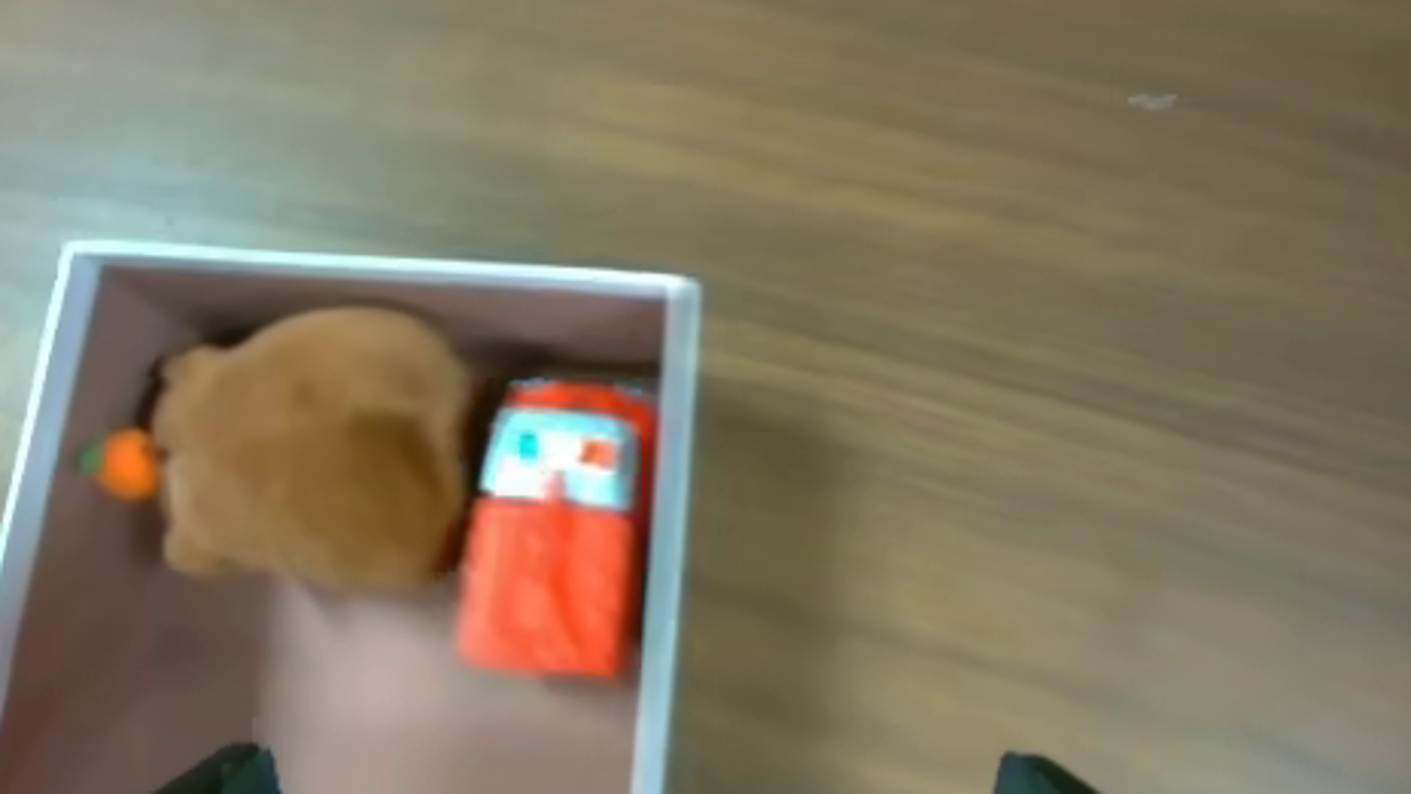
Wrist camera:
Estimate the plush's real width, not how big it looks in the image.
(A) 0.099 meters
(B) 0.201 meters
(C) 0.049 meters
A

